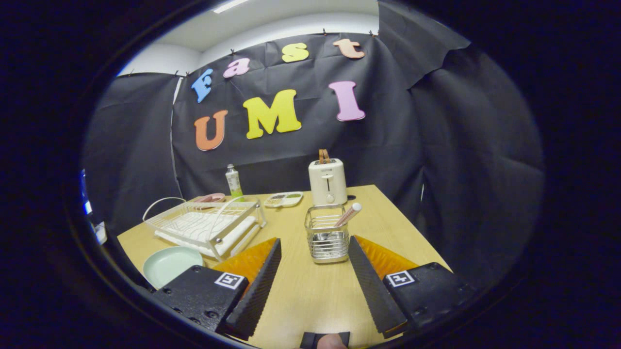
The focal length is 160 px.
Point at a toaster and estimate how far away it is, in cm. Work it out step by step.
Position in the image: (328, 181)
Opposite edges: (310, 183), (345, 179)
Apparent size = sqrt((345 - 310)**2 + (183 - 179)**2) = 35 px
True size ~ 11.4 cm
Distance = focal length * true size / apparent size = 160 * 11.4 / 35 = 52.1 cm
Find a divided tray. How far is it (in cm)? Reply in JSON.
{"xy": [284, 198], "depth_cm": 67.2}
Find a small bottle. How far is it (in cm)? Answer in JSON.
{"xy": [233, 181], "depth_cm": 64.6}
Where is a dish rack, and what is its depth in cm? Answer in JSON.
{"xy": [206, 225], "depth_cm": 40.0}
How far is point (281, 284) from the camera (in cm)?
20.0
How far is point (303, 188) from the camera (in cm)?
87.0
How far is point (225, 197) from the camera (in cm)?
82.8
